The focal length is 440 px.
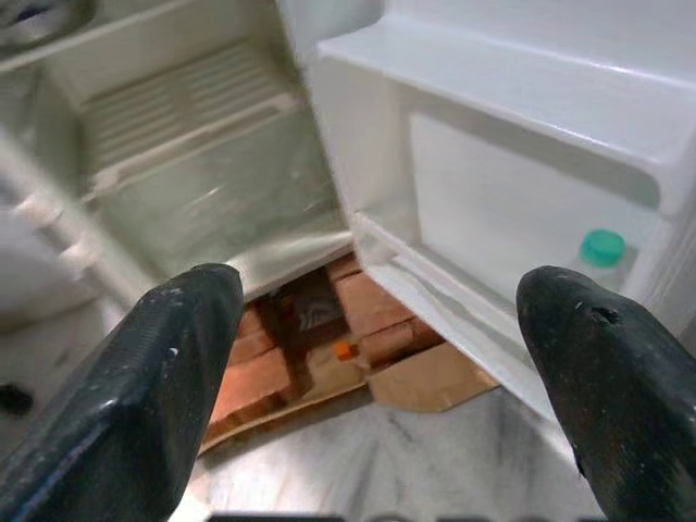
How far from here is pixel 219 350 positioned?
0.284 feet

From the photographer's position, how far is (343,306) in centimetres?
76.7

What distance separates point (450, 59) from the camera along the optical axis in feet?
1.155

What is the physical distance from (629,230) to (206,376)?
0.388m

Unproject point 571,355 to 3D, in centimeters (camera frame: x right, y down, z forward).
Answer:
(4.0, 1.7, 8.0)

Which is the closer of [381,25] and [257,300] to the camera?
[381,25]

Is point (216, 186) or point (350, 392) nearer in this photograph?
point (216, 186)

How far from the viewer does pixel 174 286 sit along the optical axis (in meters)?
0.078

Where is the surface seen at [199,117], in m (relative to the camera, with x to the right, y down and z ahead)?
(-0.228, -0.216, 0.653)

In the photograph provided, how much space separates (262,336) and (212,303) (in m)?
0.775

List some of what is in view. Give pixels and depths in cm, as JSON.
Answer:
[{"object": "green cap", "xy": [601, 248], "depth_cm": 37.7}]

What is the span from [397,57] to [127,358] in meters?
0.371

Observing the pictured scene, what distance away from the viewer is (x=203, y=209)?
0.703 meters

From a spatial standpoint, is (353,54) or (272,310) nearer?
(353,54)

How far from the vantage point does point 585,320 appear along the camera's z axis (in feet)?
0.245

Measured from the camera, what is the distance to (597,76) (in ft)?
0.956

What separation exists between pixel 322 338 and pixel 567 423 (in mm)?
856

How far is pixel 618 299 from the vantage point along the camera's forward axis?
3.01 inches
